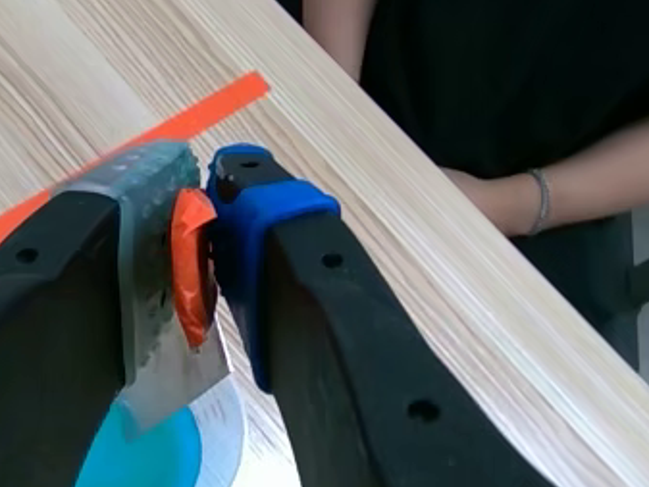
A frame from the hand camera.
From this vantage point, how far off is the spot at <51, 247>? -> The depth is 91 millimeters.
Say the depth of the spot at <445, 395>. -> The camera is 71 millimeters from the spot at <445, 395>.
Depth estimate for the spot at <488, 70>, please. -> Roughly 687 millimeters.
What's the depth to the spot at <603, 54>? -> The camera is 655 millimeters from the spot at <603, 54>.
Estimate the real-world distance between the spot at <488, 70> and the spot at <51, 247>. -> 643 millimeters
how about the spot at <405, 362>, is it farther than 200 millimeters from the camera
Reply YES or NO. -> NO
